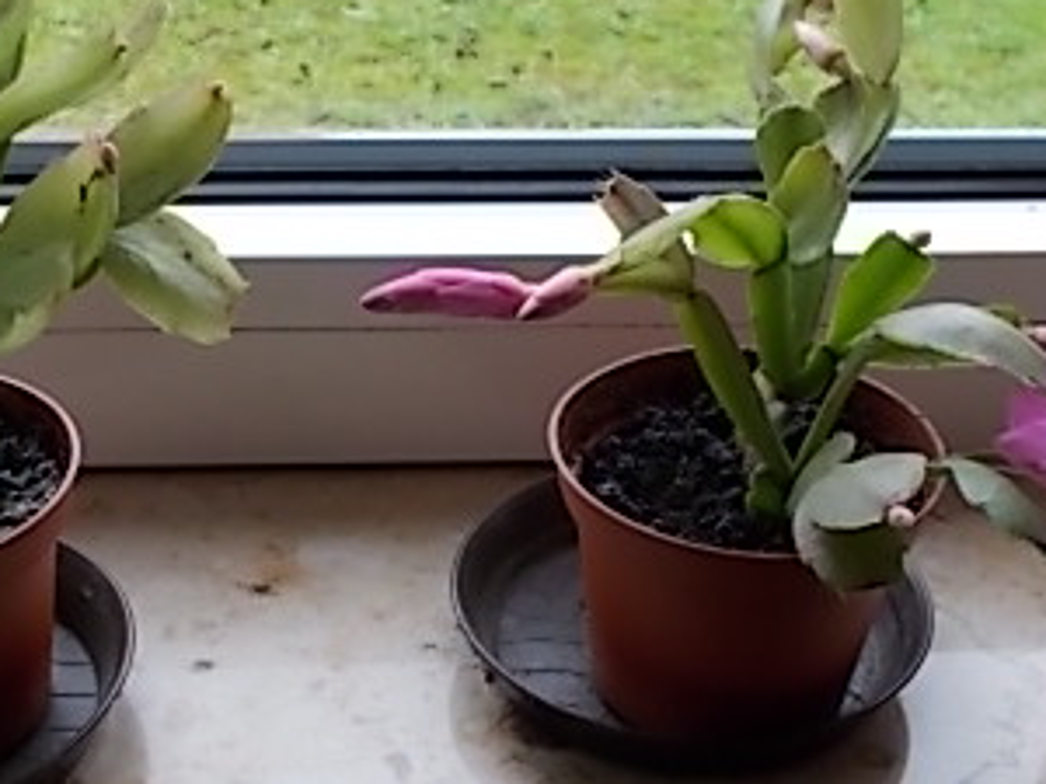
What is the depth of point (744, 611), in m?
0.43
